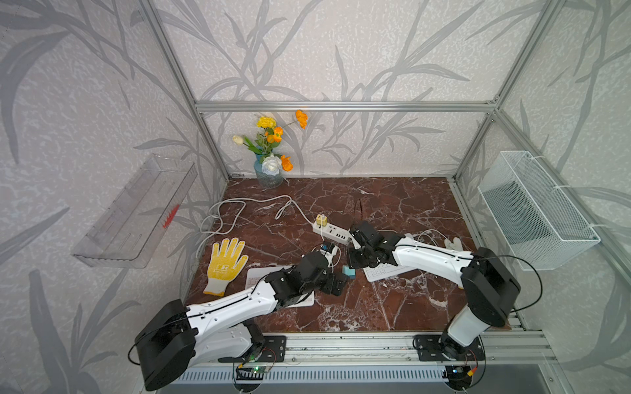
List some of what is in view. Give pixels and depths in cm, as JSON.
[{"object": "glass vase with flowers", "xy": [269, 167], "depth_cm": 90.1}]
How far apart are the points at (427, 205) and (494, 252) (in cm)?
32.4
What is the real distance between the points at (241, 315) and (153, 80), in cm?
77.5
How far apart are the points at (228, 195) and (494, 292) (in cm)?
109.5
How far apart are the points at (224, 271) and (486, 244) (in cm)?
107.7
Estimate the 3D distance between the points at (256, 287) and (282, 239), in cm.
45.8
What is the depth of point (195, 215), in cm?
100.3
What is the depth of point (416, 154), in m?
1.182
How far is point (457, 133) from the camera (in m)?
1.091
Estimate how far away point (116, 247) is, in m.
0.630
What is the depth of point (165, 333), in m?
0.453
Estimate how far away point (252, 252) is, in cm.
97.1
